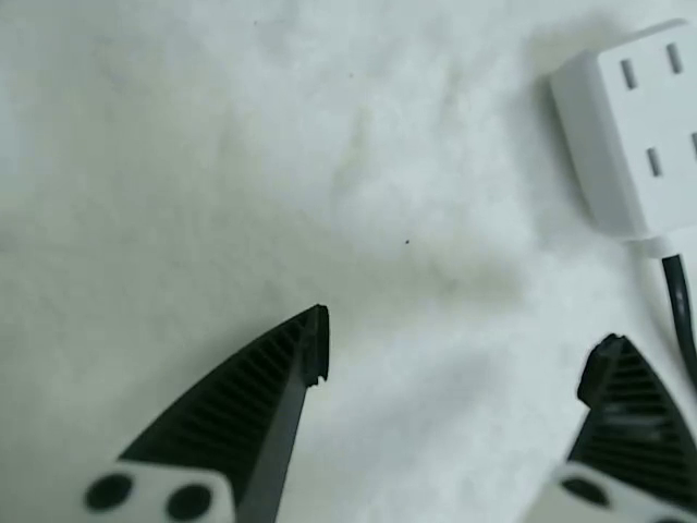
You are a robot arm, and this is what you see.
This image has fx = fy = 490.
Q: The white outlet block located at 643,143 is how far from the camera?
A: About 12.4 centimeters
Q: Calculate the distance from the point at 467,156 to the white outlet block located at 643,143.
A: About 4.4 centimeters
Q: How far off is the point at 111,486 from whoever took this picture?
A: About 7.2 centimeters
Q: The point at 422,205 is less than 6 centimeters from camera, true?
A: No
